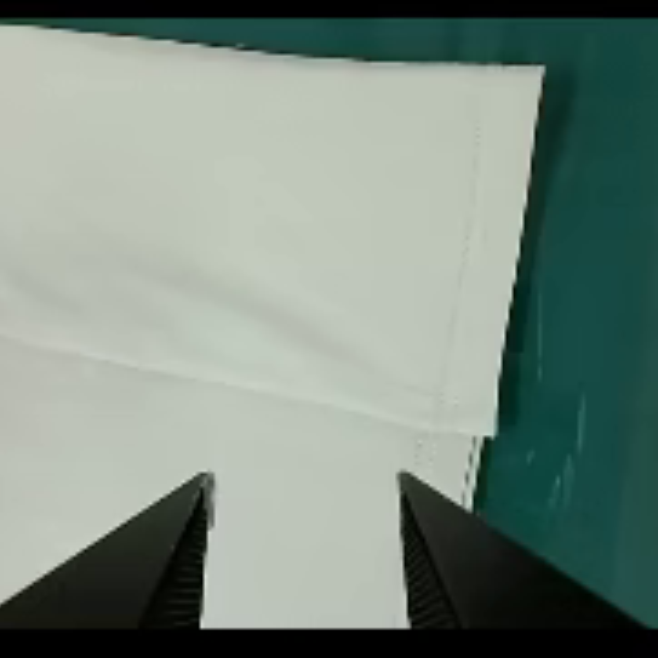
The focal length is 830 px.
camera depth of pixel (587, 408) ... 31.5 cm.
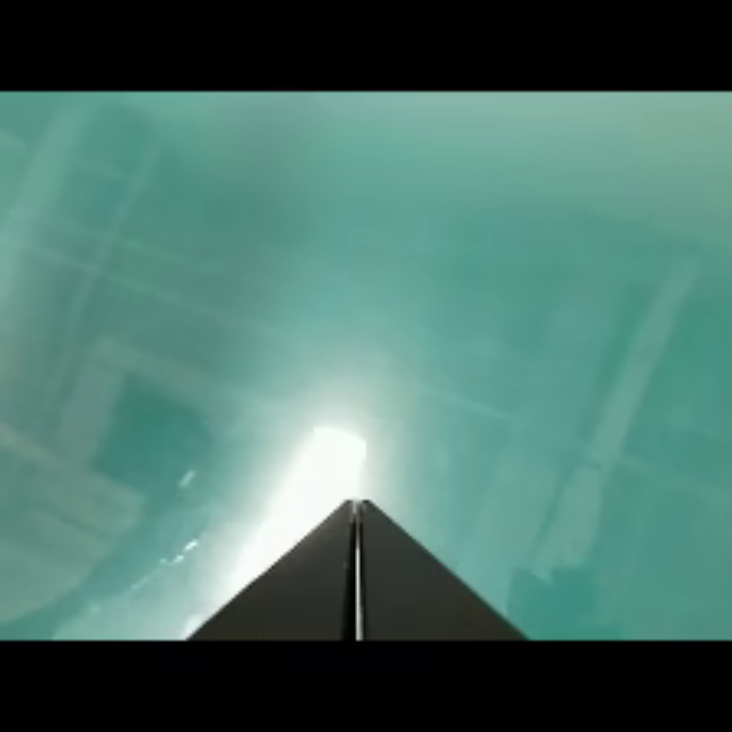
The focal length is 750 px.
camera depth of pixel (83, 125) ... 50.0 cm.
